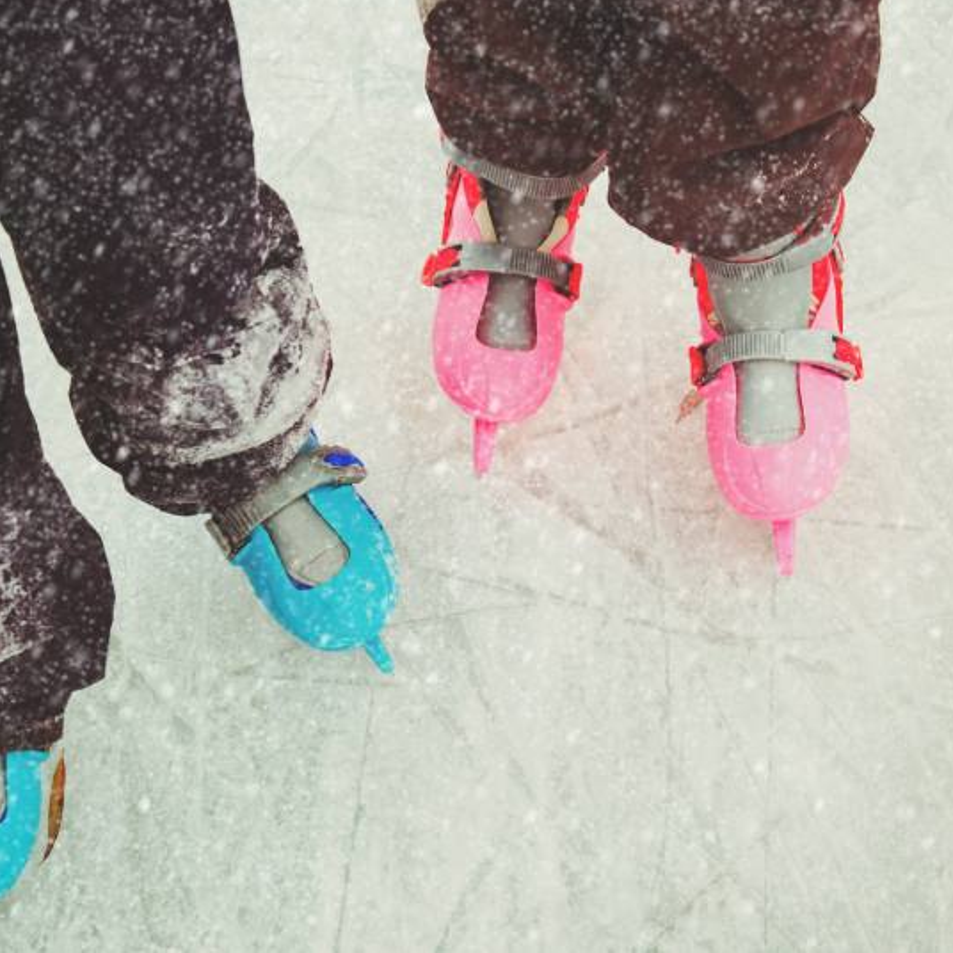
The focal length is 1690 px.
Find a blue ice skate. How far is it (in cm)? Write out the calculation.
Location: (322, 539)
Endpoints: (280, 475), (381, 672)
Span in the image = √((381 - 280)² + (672 - 475)²) = 221 px
Real span ≈ 13.6 cm
Depth = focal length · real span / span in the image = 1690 · 13.6 / 221 = 104.0 cm
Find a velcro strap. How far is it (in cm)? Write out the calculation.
Location: (502, 264)
Endpoints: (427, 260), (580, 272)
Span in the image = √((580 - 427)² + (272 - 260)²) = 153 px
Real span ≈ 10.2 cm
Depth = focal length · real span / span in the image = 1690 · 10.2 / 153 = 112.7 cm
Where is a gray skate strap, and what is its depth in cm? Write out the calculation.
Location: (772, 349)
Endpoints: (699, 354), (836, 349)
Span in the image = √((836 - 699)² + (354 - 349)²) = 137 px
Real span ≈ 8.6 cm
Depth = focal length · real span / span in the image = 1690 · 8.6 / 137 = 106.1 cm
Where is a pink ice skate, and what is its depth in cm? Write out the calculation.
Location: (776, 377)
Endpoints: (776, 244), (781, 573)
Span in the image = √((781 - 776)² + (573 - 244)²) = 329 px
Real span ≈ 20.8 cm
Depth = focal length · real span / span in the image = 1690 · 20.8 / 329 = 106.8 cm
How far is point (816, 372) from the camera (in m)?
1.074
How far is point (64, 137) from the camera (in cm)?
75.8
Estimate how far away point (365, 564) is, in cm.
104.3
